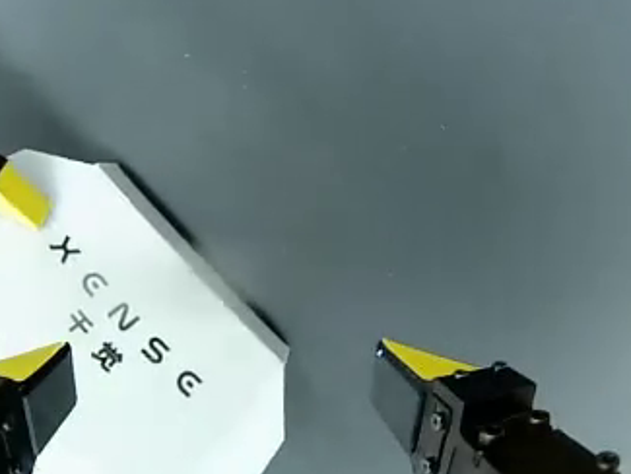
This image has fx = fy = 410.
### The spot at pixel 362,387: less than 230 millimeters from camera?
[1] Yes
[2] No
2

### closer to camera: the spot at pixel 294,350 or the spot at pixel 323,57?
[1] the spot at pixel 294,350
[2] the spot at pixel 323,57
2

### Work out how far the spot at pixel 362,387 is from the spot at pixel 142,101.
[1] 175 millimeters
[2] 280 millimeters
2

### How far does the camera sit from the spot at pixel 74,129?
[1] 165 millimeters
[2] 490 millimeters
[3] 284 millimeters
[4] 96 millimeters
3

### Give the depth of the spot at pixel 344,90 relative to the camera.
[1] 268 millimeters
[2] 887 millimeters
[3] 487 millimeters
[4] 147 millimeters
1

### Check: the spot at pixel 142,101 nearer than 200 millimeters to camera?
[1] No
[2] Yes
1

### At what distance from the camera does the spot at pixel 298,117 appear?
[1] 583 millimeters
[2] 273 millimeters
2

